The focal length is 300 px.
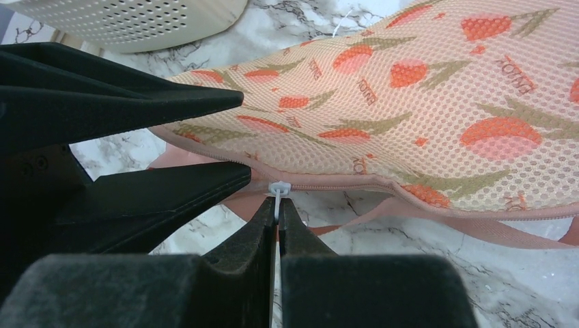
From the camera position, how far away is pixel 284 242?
90 mm

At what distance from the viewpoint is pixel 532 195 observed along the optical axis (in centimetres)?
13.9

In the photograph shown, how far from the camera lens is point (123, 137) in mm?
370

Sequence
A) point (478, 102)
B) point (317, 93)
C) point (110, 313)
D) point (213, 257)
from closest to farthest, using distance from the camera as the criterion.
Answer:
point (110, 313) → point (213, 257) → point (478, 102) → point (317, 93)

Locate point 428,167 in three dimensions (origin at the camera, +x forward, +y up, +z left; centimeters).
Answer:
(16.1, -0.1, -7.5)

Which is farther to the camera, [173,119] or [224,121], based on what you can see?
[224,121]

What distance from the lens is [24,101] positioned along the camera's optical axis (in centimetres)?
7.1

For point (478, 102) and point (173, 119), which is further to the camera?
point (478, 102)

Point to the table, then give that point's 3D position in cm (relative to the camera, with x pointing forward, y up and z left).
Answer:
[505, 277], at (19.6, -7.5, -14.4)

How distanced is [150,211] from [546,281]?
23.7 centimetres

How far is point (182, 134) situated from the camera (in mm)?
150

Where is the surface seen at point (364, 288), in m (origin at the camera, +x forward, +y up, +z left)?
(0.032, -0.013, -0.008)

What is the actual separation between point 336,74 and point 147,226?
0.157 meters

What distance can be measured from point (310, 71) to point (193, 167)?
0.390 feet

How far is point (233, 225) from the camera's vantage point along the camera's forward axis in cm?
29.0

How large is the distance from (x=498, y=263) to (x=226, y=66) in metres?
0.248

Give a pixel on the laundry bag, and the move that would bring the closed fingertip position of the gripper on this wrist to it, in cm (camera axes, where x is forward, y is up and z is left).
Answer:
(410,102), offset (2.6, 5.6, -7.7)

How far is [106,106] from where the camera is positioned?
8.5cm

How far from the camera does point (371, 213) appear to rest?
236 mm
